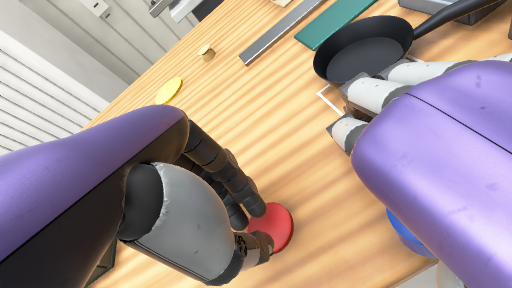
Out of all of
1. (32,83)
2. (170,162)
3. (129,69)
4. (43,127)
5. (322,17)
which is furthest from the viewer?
(129,69)

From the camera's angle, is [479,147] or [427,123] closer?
[479,147]

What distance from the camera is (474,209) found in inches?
4.04

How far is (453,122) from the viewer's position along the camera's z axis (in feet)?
0.404

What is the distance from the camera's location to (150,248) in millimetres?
123

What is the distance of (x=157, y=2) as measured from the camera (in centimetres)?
139.3

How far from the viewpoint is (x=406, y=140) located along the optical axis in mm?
135

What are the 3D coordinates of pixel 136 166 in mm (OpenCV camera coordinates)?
(-62, 12, 125)

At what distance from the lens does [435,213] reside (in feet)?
0.366

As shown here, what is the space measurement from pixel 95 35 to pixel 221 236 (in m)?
3.147

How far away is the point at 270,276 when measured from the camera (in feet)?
0.944

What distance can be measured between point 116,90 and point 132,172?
2372 mm

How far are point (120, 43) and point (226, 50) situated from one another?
2548 mm

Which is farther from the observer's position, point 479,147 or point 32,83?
point 32,83

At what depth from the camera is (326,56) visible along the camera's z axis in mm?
414

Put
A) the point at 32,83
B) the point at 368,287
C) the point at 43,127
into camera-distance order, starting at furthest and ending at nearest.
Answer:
1. the point at 43,127
2. the point at 32,83
3. the point at 368,287

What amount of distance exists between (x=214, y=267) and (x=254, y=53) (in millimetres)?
514

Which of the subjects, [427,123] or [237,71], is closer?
[427,123]

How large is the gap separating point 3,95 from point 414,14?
2354mm

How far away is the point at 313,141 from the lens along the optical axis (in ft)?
1.175

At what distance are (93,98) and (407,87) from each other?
7.153ft

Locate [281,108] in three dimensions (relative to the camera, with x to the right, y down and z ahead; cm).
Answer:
(4.6, -6.4, 43.5)

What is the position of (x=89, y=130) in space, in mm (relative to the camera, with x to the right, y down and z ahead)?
(-83, -7, 120)
